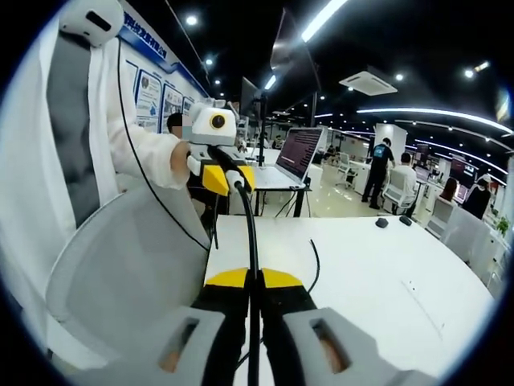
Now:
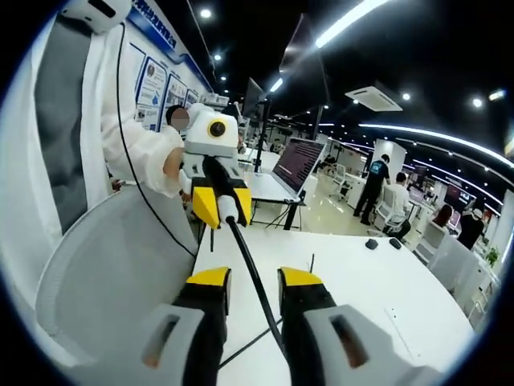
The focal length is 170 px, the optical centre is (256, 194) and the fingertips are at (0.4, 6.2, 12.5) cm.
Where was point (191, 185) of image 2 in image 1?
[200, 165]
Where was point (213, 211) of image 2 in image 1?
[223, 182]
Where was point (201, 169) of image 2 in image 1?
[207, 154]
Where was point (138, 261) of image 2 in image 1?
[152, 254]
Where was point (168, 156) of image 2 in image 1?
[173, 151]
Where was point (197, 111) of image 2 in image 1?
[198, 108]
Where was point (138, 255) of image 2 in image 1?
[151, 248]
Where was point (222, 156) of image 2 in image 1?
[224, 145]
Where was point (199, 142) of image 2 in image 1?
[203, 134]
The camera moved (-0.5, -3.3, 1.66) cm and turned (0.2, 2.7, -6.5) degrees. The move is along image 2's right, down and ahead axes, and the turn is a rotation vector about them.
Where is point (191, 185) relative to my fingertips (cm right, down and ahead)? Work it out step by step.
In image 1: (200, 165)
Lens distortion: small
With the camera's turn undone = (200, 165) rotated by (-0.2, -2.7, 6.5) degrees = (195, 158)
Disparity in y = 158 − 185 = -27 px
Pixels from centre = 158 − 194 = -36 px
Depth = (focal length × move down − pixels from centre × move ahead) ÷ disparity = (170 × (-3.3) − (-36) × 1.66) ÷ (-27) = (-561 − (-59.76)) ÷ (-27) = -501.24 ÷ (-27) = 18.6 cm
Right of the camera ≈ -7.5 cm
Down from the camera ≈ -1.0 cm
From the fingertips = (right, down, depth) − fingertips = (-7.5, -1.0, 18.6) − (0.4, 6.2, 12.5) = (-7.9, -7.2, 6.1) cm
Between the fingers? no
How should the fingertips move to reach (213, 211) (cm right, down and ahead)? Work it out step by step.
In image 1: (223, 182)
Lens distortion: small
With the camera's turn undone = (223, 182) rotated by (-0.2, -2.7, 6.5) degrees = (216, 178)
Disparity in y = 178 − 211 = -33 px
Pixels from centre = 178 − 194 = -16 px
Depth = (focal length × move down − pixels from centre × move ahead) ÷ disparity = (170 × (-3.3) − (-16) × 1.66) ÷ (-33) = (-561 − (-26.56)) ÷ (-33) = -534.44 ÷ (-33) = 16.2 cm
Right of the camera ≈ -4.3 cm
Down from the camera ≈ 1.8 cm
From the fingertips = (right, down, depth) − fingertips = (-4.3, 1.8, 16.2) − (0.4, 6.2, 12.5) = (-4.7, -4.4, 3.7) cm
Between the fingers? no
